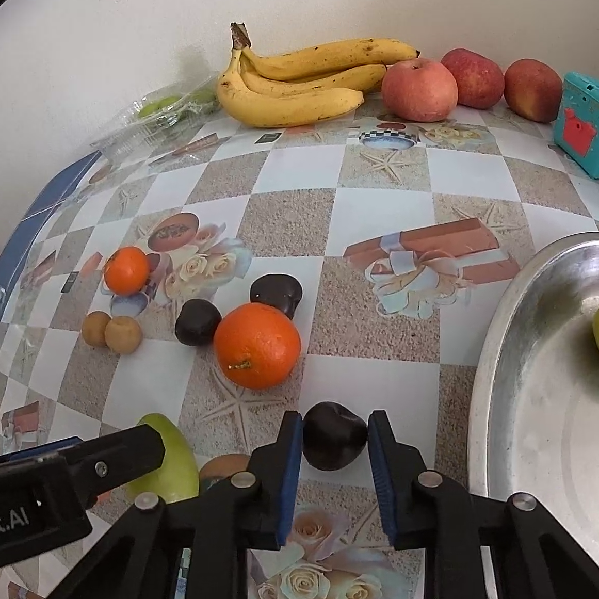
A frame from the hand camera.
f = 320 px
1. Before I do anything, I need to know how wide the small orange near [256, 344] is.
3.8 cm
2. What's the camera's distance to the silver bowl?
11.1 cm
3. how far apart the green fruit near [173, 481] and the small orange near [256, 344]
7.2 cm
